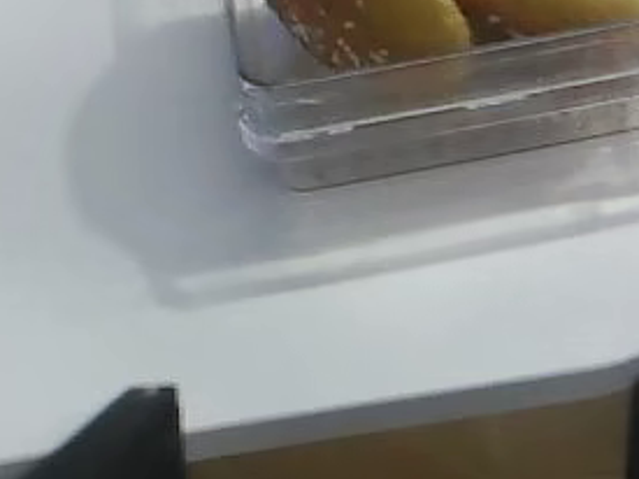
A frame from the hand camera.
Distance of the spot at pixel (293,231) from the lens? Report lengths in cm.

31.5 cm

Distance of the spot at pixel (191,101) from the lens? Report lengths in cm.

34.4 cm

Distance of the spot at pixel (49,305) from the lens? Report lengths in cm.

30.9 cm

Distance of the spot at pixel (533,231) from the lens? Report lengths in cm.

30.7 cm

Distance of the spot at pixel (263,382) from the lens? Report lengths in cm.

29.0 cm

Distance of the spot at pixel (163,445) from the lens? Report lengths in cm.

11.1 cm

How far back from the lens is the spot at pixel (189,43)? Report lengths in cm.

35.7 cm

